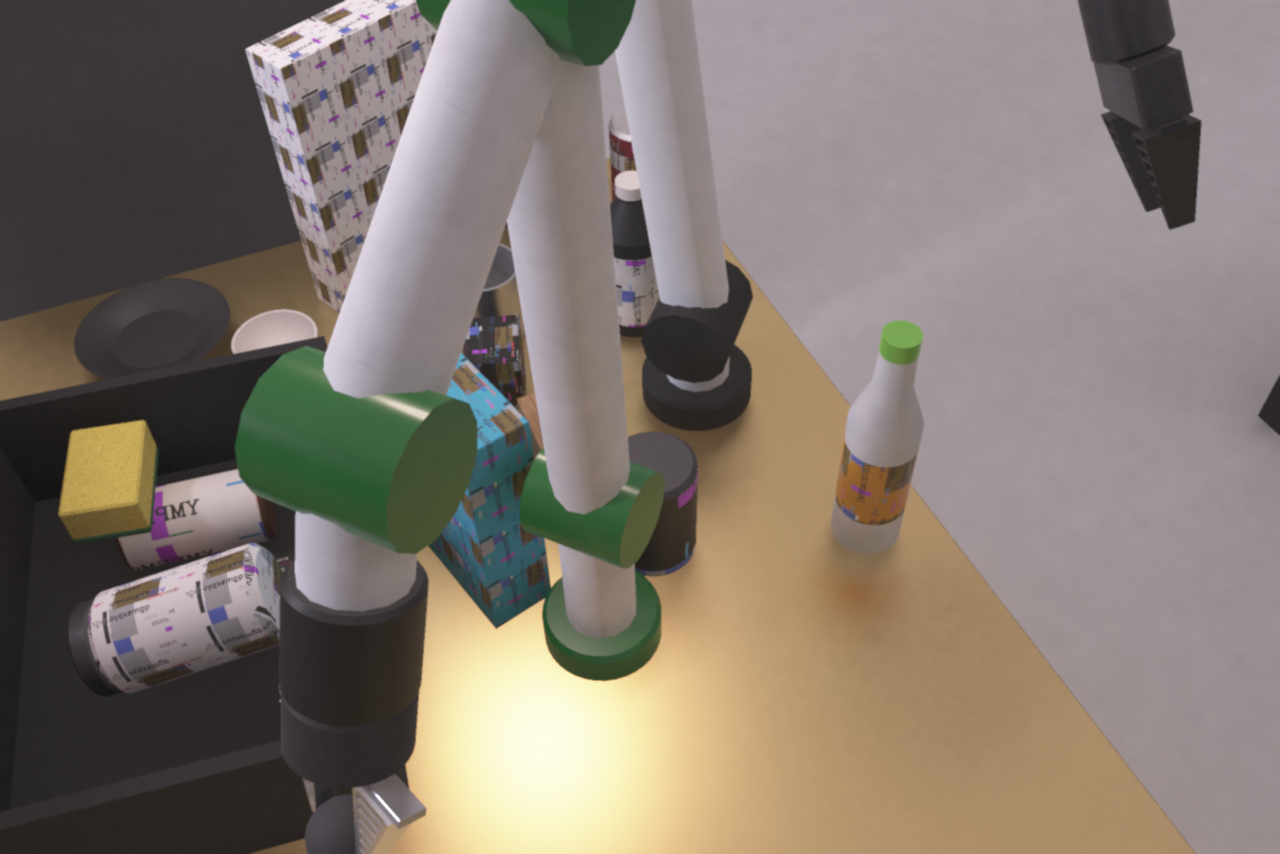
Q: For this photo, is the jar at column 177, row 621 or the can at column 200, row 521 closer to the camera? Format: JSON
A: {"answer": "jar"}
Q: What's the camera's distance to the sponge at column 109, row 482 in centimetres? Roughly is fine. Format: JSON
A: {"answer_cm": 95}
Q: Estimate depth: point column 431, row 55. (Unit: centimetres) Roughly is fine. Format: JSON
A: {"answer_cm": 52}
